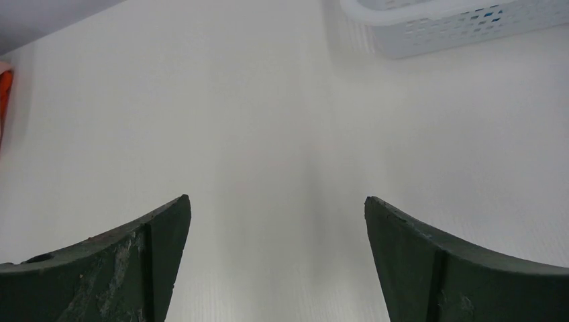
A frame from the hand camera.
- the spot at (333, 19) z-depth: 0.365m
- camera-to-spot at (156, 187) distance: 0.370m
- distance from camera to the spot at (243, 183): 0.333m
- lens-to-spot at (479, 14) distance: 0.240m
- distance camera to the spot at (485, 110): 0.276m
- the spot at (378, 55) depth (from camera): 0.330m
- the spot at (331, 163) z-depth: 0.308m
